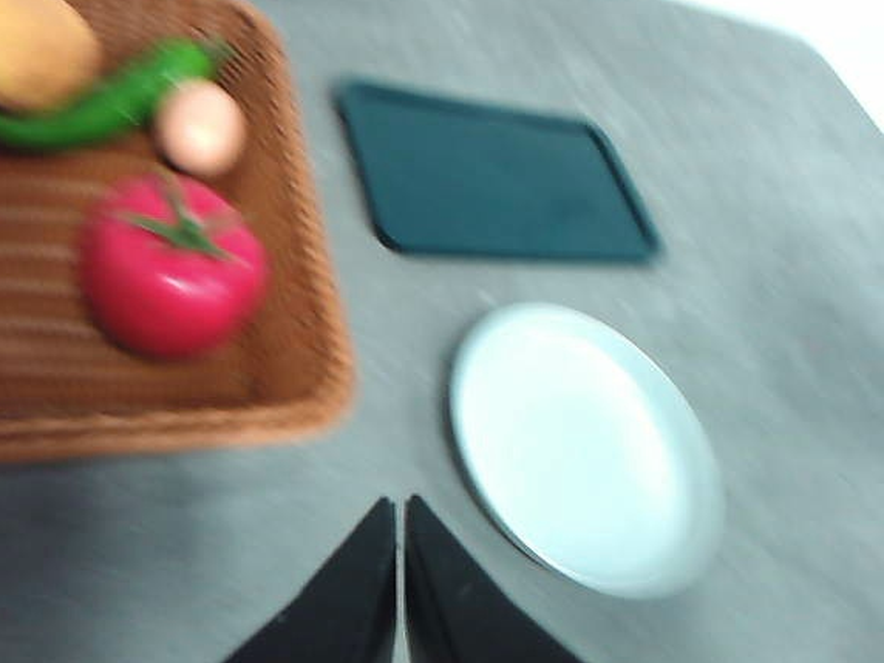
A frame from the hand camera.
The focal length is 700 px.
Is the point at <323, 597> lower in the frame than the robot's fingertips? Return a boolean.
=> true
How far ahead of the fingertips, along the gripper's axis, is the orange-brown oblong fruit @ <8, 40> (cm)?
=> around 25.3 cm
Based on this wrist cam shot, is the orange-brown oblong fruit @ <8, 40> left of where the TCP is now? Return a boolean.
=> true
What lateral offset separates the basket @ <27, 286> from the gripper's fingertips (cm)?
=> 18.1 cm to the left
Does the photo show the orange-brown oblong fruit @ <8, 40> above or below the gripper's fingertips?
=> above
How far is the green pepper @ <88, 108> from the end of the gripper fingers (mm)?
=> around 343 mm
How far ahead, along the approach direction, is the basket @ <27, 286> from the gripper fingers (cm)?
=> around 22.3 cm
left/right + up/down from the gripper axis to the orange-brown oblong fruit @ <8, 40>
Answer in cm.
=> 18.4 cm to the left and 9.1 cm up
